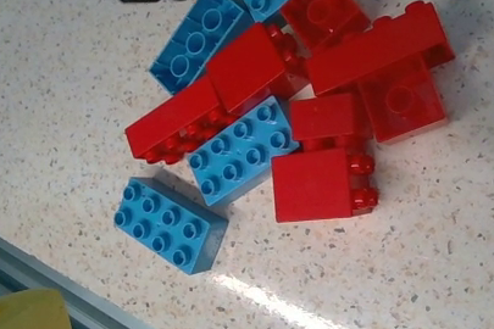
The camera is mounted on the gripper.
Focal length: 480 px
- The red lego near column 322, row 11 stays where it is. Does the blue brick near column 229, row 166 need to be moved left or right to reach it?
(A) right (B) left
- (A)
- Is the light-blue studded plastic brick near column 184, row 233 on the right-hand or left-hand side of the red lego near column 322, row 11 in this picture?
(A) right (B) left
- (B)
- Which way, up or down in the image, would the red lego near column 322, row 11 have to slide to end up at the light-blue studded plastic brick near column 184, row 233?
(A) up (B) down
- (B)
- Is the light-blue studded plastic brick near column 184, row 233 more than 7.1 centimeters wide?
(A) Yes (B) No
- (B)
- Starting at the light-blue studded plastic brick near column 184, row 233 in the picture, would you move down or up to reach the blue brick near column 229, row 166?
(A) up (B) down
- (A)
